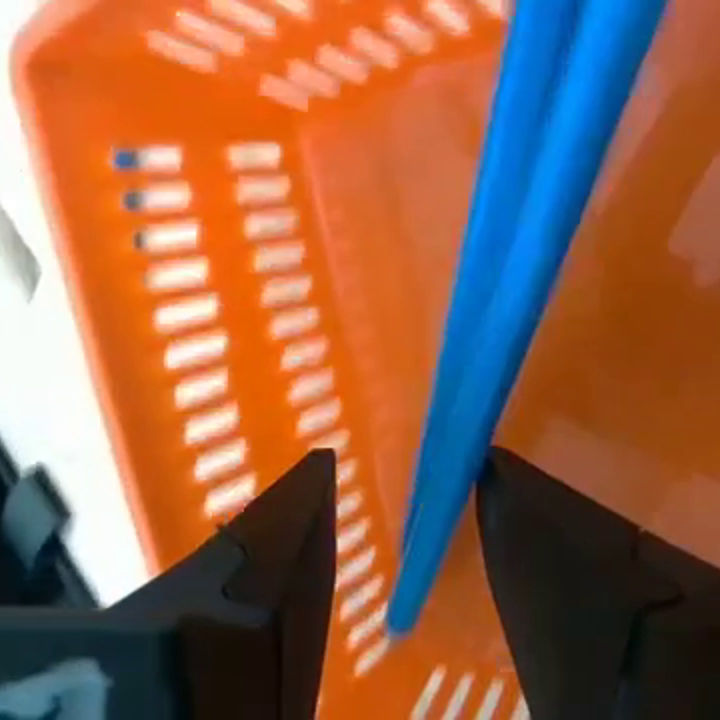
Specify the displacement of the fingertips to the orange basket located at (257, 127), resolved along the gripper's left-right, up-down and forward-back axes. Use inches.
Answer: 1.1in to the left / 2.1in up / 1.8in forward
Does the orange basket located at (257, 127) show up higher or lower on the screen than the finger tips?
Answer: higher
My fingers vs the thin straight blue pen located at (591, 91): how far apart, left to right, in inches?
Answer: 0.5in to the right
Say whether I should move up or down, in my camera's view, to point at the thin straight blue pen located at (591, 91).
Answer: up
